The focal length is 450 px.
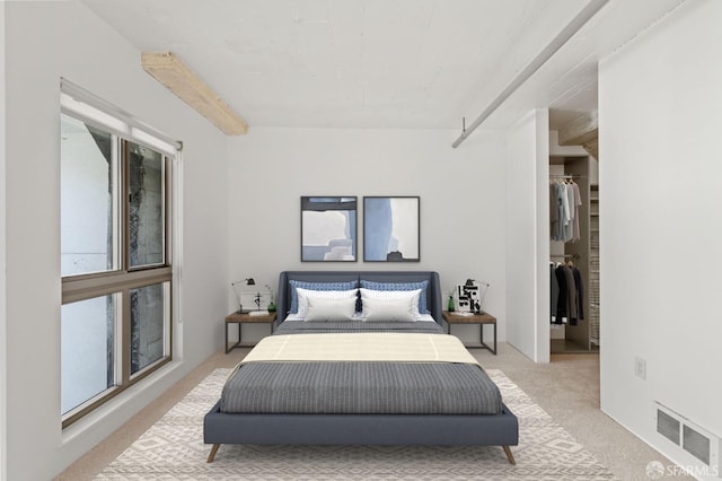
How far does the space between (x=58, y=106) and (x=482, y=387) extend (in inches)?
118

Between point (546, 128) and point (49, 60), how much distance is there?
4.42m

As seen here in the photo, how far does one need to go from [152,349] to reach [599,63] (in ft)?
14.5

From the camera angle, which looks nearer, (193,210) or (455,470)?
(455,470)

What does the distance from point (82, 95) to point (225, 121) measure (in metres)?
2.26

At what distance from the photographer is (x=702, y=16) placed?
2.49 meters

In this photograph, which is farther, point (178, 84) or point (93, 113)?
point (178, 84)

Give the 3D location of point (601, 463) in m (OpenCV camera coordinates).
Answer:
(1.44, 1.33, 2.71)

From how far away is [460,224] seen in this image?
19.0ft

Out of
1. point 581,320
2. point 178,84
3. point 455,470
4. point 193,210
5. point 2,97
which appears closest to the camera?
point 2,97

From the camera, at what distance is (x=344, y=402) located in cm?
271

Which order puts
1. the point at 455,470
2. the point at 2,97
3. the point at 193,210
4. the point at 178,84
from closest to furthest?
the point at 2,97 < the point at 455,470 < the point at 178,84 < the point at 193,210

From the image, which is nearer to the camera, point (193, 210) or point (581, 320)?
point (193, 210)

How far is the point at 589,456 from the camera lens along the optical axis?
2.79 meters

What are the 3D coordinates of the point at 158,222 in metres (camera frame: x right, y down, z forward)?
(-1.87, -0.16, 4.19)

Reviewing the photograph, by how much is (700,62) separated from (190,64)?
355cm

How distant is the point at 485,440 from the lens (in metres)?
2.65

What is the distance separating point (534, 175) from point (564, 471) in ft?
10.4

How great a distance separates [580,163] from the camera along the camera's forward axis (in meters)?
5.68

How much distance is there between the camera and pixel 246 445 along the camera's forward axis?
295 centimetres

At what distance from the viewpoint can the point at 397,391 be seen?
2730 millimetres

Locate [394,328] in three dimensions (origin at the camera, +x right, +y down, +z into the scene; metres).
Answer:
(0.33, 0.87, 4.48)

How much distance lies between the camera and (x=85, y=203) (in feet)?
10.2
